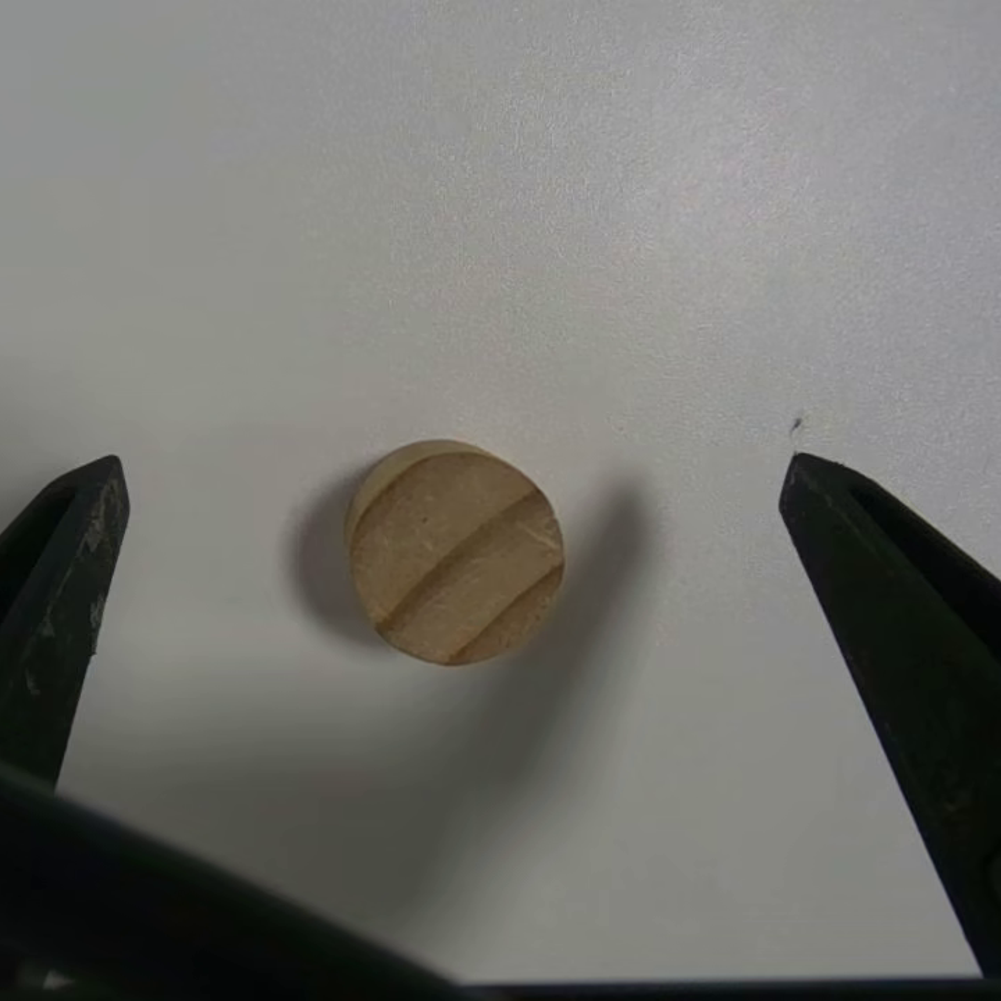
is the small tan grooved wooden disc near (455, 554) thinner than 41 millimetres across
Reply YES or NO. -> YES
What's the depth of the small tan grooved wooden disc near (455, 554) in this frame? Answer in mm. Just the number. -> 130
